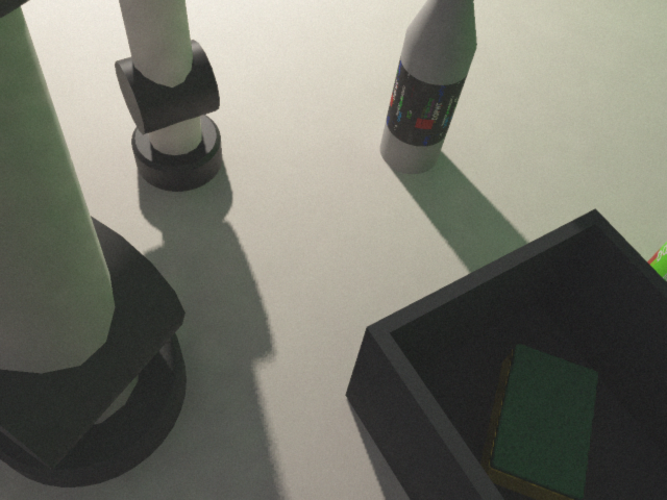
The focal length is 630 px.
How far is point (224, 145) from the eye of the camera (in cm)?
61.7

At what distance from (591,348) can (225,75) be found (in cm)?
44.9

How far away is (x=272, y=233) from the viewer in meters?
0.56

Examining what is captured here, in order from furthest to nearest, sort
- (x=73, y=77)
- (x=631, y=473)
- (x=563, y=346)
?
(x=73, y=77) → (x=563, y=346) → (x=631, y=473)

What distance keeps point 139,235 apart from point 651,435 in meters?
0.45

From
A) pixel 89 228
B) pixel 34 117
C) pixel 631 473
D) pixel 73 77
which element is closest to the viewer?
pixel 34 117

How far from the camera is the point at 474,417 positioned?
0.48 metres

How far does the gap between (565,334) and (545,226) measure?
117 mm

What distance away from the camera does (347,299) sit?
0.54 metres

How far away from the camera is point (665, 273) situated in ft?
1.65

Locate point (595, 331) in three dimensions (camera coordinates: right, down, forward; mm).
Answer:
(207, 64, 495)

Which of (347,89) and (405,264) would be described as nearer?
(405,264)

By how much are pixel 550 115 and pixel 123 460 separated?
543 mm

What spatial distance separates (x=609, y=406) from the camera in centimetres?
50.0

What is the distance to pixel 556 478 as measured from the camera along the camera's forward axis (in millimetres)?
430

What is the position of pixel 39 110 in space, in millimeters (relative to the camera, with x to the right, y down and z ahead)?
(-104, -49, 221)

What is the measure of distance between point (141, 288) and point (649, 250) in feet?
1.54

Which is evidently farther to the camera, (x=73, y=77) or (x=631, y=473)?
(x=73, y=77)

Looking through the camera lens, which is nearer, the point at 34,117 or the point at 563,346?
the point at 34,117

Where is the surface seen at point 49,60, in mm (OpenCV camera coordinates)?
(-297, -198, 658)

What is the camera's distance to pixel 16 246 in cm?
24.4

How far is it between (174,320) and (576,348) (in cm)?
33.0

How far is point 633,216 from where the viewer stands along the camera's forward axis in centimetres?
61.7
